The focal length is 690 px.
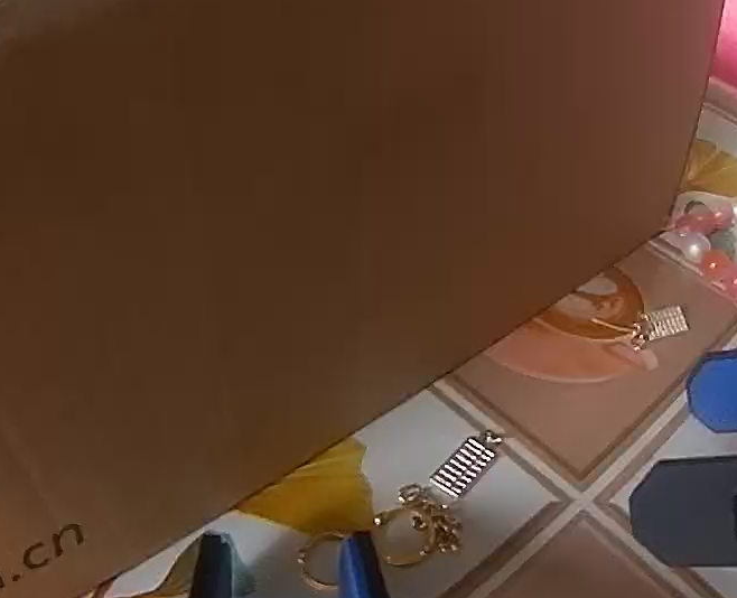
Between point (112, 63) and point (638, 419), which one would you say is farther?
point (638, 419)

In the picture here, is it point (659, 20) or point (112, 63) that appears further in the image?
point (659, 20)

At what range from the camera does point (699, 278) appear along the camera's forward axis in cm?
19.7

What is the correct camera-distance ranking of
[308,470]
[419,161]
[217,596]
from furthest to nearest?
[308,470], [419,161], [217,596]

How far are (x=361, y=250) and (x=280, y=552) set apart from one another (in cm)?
6.1

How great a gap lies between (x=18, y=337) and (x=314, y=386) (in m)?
0.062

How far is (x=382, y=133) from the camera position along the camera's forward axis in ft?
0.347

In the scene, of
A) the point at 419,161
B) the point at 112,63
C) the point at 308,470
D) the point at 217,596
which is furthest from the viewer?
the point at 308,470

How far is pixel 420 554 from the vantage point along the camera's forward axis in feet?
0.421

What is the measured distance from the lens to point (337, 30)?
0.089 m

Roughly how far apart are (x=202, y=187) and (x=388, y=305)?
53mm

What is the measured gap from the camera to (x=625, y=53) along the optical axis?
141 mm

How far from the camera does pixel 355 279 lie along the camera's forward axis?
0.121 m

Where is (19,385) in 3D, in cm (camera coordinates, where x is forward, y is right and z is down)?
(8.5, -4.7, 1.1)

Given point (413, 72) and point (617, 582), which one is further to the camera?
point (617, 582)

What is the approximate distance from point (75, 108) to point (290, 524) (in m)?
0.094

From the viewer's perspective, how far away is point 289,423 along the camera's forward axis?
13.2cm

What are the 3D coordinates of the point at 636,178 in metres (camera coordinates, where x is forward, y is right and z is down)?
(0.178, 0.074, -0.034)

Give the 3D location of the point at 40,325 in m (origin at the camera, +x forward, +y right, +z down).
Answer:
(0.082, -0.042, 0.003)

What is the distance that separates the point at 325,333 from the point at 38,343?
5.4cm

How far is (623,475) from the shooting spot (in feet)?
0.469

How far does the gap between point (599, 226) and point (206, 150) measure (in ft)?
0.403

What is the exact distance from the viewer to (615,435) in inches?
5.96
